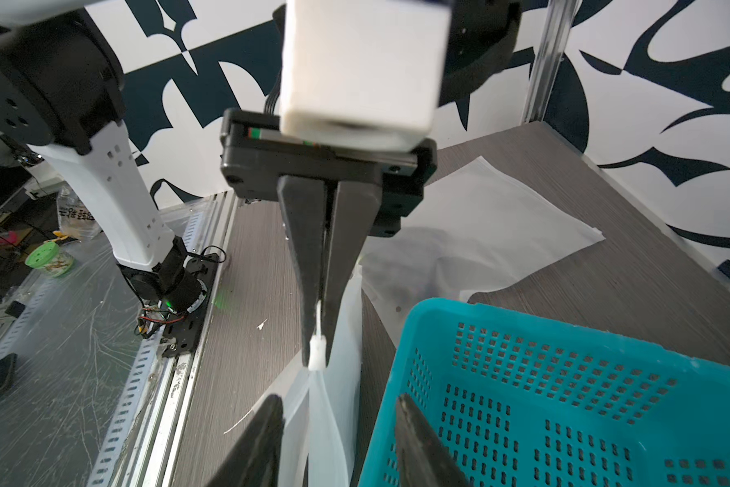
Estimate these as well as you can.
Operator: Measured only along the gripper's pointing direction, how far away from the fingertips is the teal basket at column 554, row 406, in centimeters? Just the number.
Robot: 13.1
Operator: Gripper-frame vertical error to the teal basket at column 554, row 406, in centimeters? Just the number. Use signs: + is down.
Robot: 18.2
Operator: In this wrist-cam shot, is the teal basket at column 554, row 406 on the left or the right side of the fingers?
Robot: right
